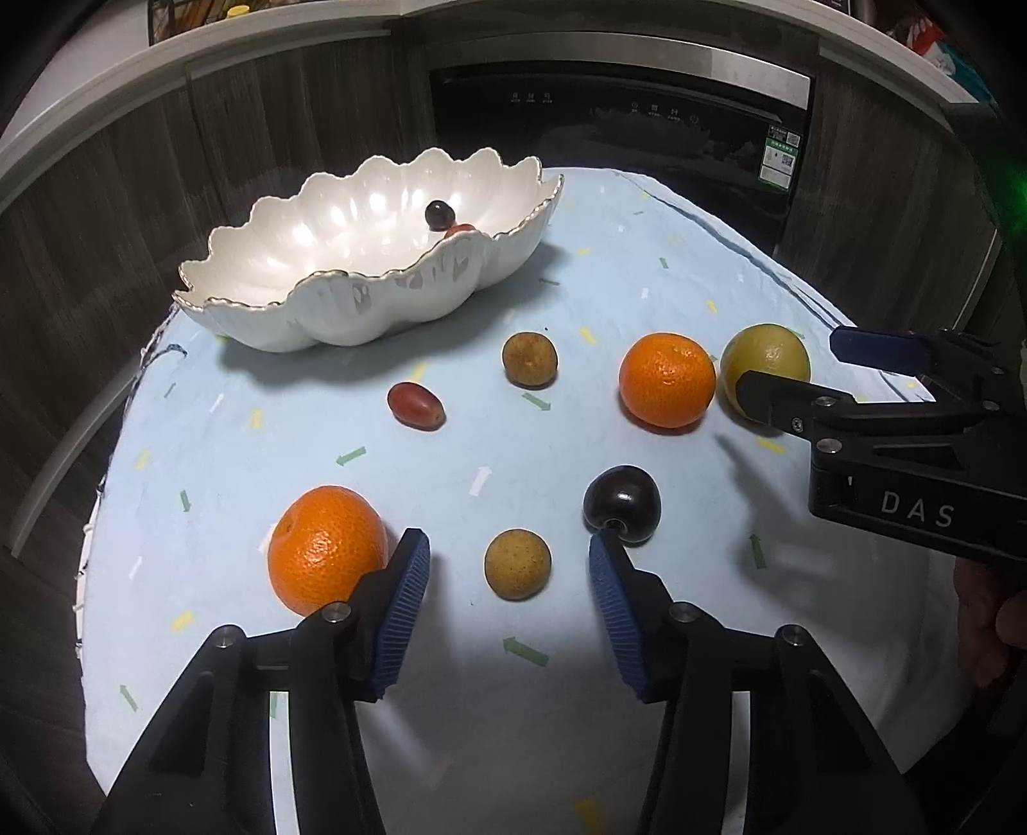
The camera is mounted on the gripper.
**Question:** 50 millimetres of clearance, enough for the small tan round fruit located at (x=518, y=563)? Format: JSON
**Answer:** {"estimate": true}

**Question:** What's the distance to the cloth located at (x=483, y=740) from the camera position? I need it in millimeters. Format: JSON
**Answer:** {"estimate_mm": 98}

